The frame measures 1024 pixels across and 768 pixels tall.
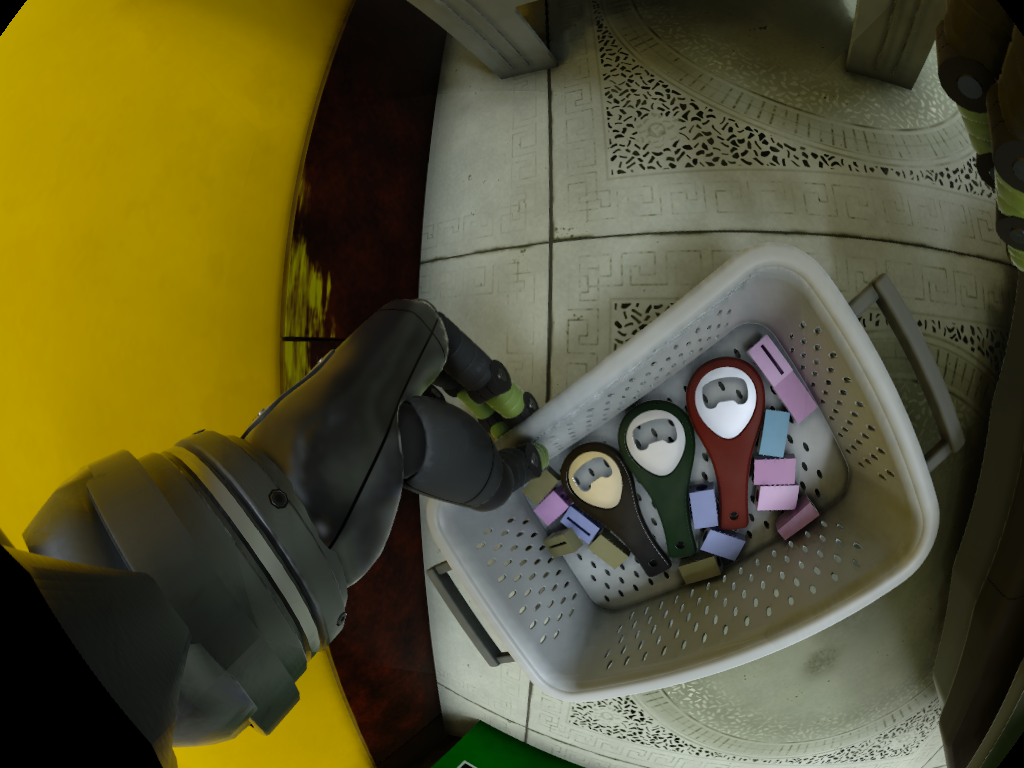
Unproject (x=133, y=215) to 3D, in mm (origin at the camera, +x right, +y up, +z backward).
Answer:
(-221, 98, -120)

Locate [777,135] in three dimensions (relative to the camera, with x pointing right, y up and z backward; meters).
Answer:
(0.177, 0.165, -0.164)

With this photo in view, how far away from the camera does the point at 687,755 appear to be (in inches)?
7.99

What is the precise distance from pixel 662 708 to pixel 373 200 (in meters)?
0.506

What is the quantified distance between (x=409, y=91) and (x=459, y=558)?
40.7cm

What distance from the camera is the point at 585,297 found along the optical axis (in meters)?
0.248

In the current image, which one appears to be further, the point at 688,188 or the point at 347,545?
the point at 688,188

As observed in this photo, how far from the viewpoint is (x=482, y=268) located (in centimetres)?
29.1

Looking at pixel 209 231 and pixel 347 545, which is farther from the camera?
pixel 209 231

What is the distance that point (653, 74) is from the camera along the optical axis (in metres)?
0.201

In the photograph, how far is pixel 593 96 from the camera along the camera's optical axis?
228mm

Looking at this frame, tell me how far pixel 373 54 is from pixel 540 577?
0.465 m

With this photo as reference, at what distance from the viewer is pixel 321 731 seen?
222mm

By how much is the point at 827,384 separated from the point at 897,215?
13.8 centimetres

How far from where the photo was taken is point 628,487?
227 mm

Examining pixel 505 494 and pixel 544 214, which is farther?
pixel 544 214

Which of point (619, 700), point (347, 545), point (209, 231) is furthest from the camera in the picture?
point (619, 700)

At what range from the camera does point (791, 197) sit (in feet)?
0.550

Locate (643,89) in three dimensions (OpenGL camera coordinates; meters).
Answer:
(0.099, 0.222, -0.207)

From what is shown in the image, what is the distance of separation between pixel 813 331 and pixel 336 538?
0.190 meters

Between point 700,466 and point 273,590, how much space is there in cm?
22.6

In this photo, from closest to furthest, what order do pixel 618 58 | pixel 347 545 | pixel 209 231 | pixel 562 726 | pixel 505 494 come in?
pixel 347 545 → pixel 505 494 → pixel 209 231 → pixel 618 58 → pixel 562 726

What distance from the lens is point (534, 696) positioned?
290mm
